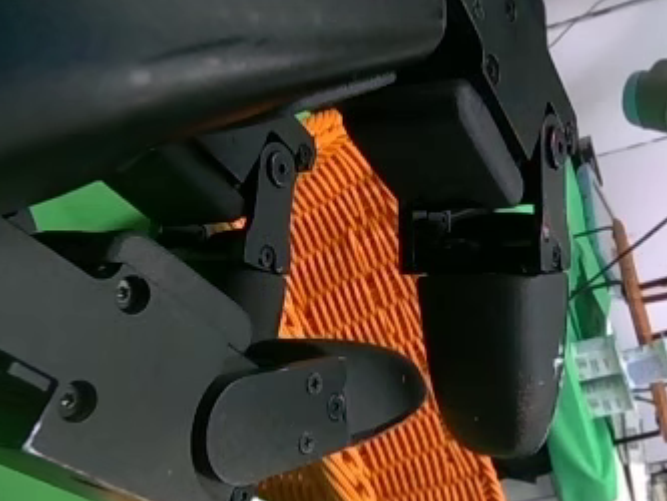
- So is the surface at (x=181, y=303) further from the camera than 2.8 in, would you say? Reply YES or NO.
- YES.
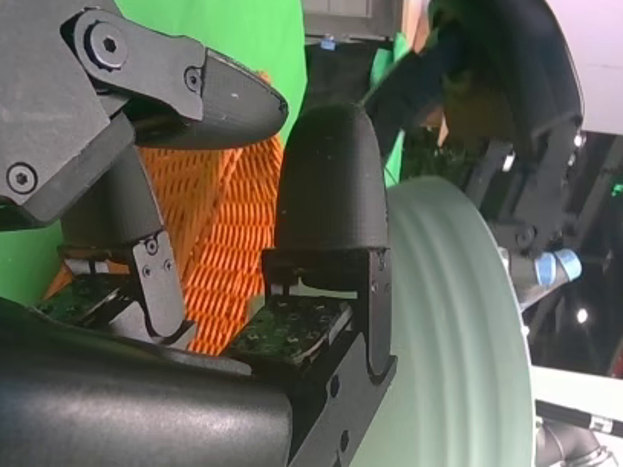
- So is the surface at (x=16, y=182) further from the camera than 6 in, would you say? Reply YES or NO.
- NO.
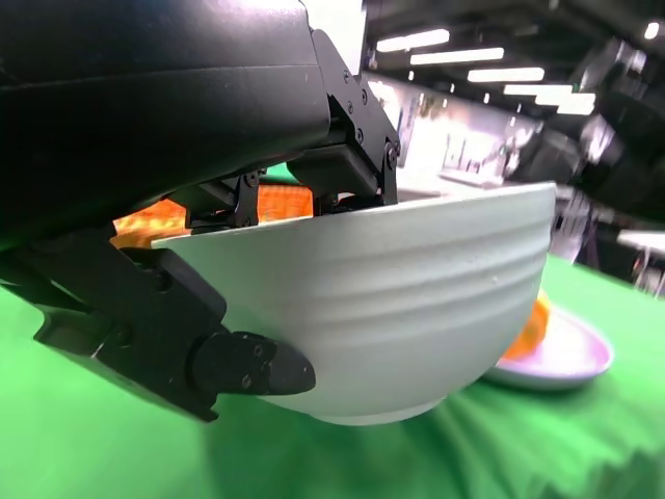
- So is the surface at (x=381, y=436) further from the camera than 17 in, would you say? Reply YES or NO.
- NO.
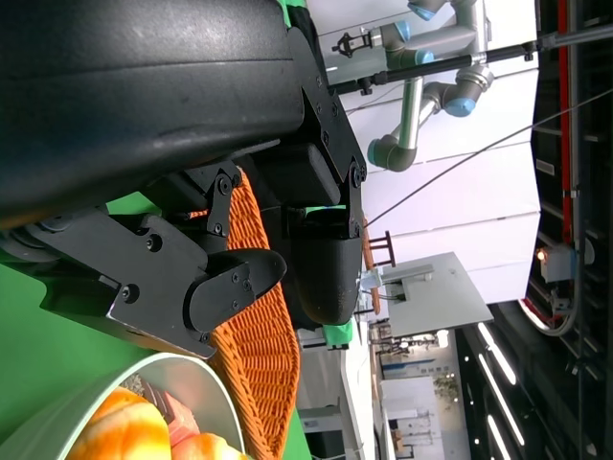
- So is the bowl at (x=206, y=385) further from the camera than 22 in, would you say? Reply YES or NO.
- NO.
